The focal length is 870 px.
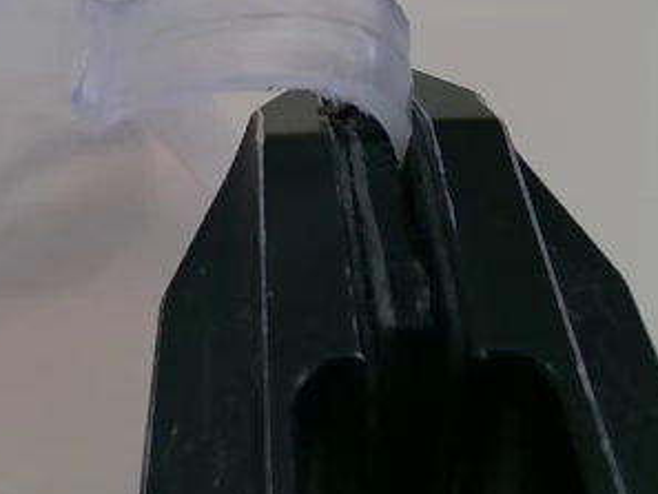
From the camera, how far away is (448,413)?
63mm

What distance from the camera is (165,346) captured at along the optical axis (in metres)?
0.06

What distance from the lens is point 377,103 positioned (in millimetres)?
74

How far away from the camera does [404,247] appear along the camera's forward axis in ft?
0.22

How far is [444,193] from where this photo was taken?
6.7 cm

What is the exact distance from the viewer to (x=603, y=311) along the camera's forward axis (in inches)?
2.50

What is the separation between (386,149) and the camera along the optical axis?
2.87 inches

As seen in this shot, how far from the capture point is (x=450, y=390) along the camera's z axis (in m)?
0.06
